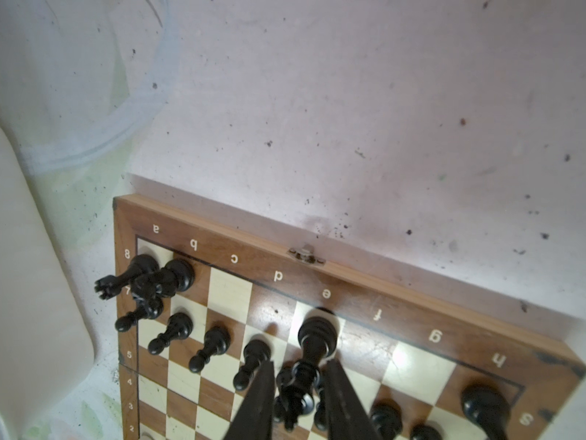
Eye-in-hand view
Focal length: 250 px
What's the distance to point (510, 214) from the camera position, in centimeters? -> 10 centimeters
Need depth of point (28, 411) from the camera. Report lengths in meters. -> 0.16 meters
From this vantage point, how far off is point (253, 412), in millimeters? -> 64 millimeters
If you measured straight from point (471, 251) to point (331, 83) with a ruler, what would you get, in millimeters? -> 94 millimeters
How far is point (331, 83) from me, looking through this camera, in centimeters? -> 11 centimeters
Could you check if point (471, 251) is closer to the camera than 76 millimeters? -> No
